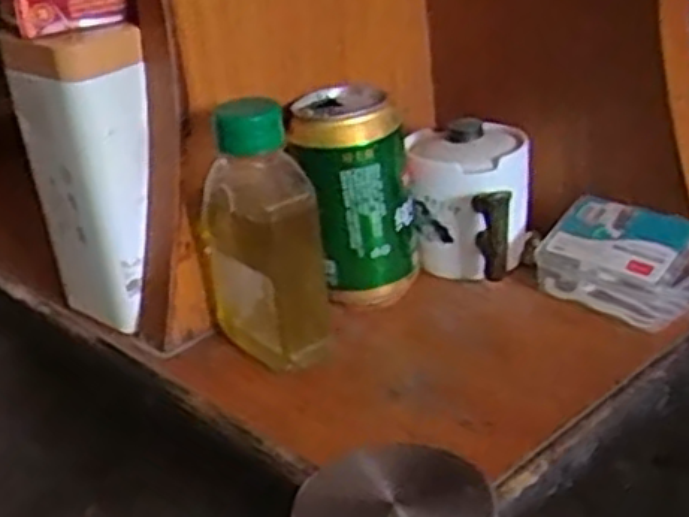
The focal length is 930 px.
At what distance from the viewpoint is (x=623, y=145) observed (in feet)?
1.885

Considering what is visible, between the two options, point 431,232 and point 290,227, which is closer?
point 290,227

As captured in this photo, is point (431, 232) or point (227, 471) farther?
point (227, 471)

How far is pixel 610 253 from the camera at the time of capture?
49.2cm

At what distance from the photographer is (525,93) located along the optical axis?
590 millimetres

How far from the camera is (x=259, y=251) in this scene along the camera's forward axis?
1.481 feet

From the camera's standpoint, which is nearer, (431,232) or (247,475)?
(431,232)

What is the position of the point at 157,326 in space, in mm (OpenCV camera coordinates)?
(-105, 38, 530)

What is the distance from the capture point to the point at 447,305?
529 millimetres

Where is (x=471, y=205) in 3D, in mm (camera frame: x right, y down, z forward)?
(71, -30, 519)

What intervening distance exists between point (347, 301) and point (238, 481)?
159 millimetres

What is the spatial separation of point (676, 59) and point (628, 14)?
5.98 inches

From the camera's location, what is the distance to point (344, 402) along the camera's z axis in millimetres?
452

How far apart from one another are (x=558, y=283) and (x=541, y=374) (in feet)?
0.281

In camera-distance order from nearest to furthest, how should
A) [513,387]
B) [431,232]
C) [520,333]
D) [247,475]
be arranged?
[513,387]
[520,333]
[431,232]
[247,475]

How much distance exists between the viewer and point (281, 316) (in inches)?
18.23

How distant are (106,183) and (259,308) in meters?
0.109

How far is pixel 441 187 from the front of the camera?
1.729 feet

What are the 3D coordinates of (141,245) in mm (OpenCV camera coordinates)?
(-112, -7, 519)

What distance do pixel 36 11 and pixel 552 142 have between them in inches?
13.01

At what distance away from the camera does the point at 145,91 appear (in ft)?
1.614

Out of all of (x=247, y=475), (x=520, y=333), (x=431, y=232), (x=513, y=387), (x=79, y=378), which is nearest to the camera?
(x=513, y=387)

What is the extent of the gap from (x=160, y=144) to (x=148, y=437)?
0.801ft
